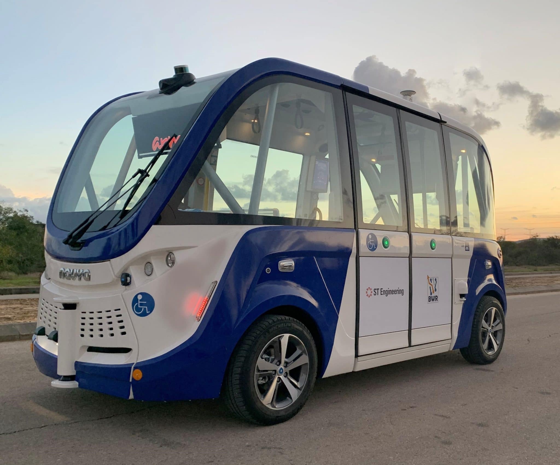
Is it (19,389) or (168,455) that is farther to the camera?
(19,389)

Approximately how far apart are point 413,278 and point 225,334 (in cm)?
244

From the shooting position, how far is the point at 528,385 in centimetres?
594

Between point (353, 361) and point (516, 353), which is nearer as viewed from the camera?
point (353, 361)

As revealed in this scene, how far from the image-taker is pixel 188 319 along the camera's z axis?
12.8ft

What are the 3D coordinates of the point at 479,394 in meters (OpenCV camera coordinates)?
(1.85, 1.51, 5.50)

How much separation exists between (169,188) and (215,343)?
3.52 feet

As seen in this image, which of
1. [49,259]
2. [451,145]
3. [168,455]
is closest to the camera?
[168,455]

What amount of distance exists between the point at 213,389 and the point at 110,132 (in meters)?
2.44

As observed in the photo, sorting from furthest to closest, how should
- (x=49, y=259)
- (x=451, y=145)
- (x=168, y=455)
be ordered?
(x=451, y=145) > (x=49, y=259) > (x=168, y=455)

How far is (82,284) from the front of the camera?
4.11 m

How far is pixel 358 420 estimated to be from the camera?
450cm

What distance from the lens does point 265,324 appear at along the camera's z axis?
4211 millimetres

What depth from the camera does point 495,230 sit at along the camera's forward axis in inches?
295

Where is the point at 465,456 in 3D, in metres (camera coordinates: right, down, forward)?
(1.19, 1.43, 3.80)

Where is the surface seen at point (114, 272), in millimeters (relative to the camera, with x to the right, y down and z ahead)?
(-1098, 266, 3918)

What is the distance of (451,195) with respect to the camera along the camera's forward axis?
659 centimetres

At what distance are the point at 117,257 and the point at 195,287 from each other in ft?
1.81

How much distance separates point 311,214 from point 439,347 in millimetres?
2374

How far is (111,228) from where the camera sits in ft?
13.1

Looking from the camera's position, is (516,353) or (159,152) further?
(516,353)

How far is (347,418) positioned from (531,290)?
63.1ft

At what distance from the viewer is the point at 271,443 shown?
12.8ft
